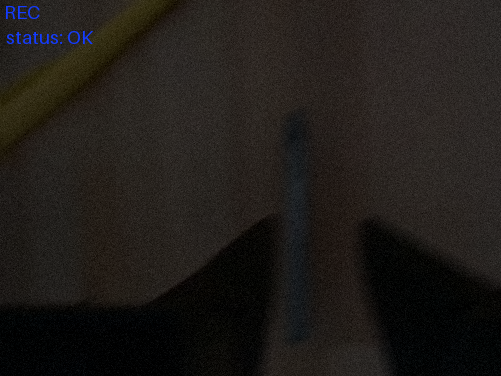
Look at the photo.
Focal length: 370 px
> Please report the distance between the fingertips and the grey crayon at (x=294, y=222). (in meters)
Distance is 0.035 m.
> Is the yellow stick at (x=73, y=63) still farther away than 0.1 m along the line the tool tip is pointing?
no
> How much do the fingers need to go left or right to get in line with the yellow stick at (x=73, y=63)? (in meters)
Estimate: 0.094 m to the left.
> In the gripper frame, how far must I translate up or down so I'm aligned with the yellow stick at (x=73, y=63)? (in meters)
A correction of 0.047 m up.
